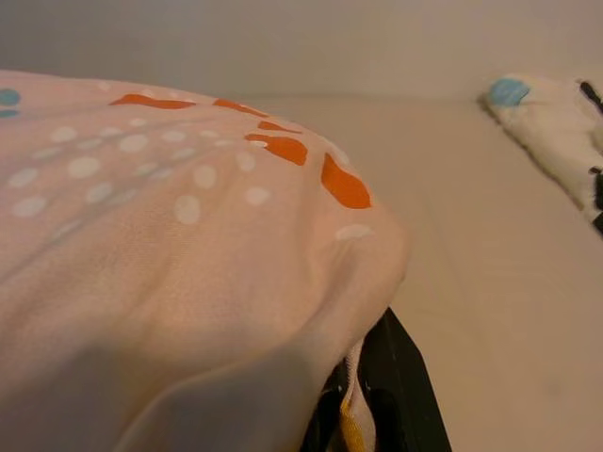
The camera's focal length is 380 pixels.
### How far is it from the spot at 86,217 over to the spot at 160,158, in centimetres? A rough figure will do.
3

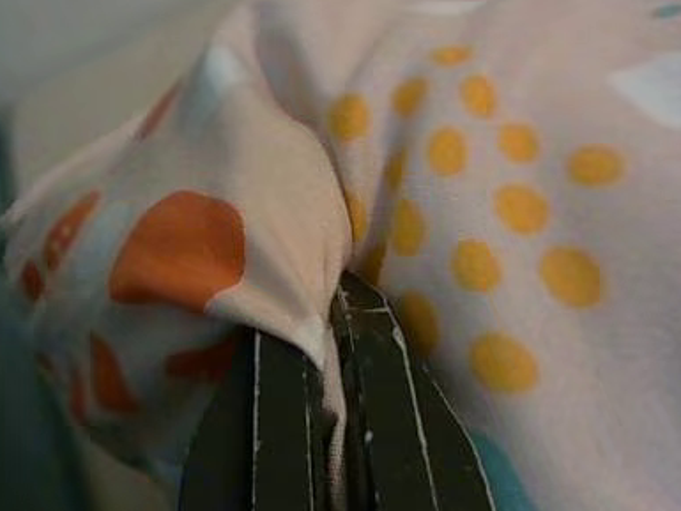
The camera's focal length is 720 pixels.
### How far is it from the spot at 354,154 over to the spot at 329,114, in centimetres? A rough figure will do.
1

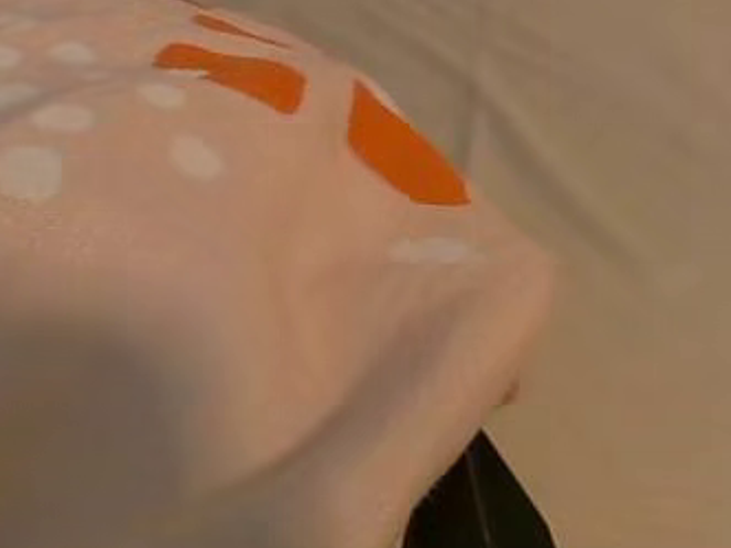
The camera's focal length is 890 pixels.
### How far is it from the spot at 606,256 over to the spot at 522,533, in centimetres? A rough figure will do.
50

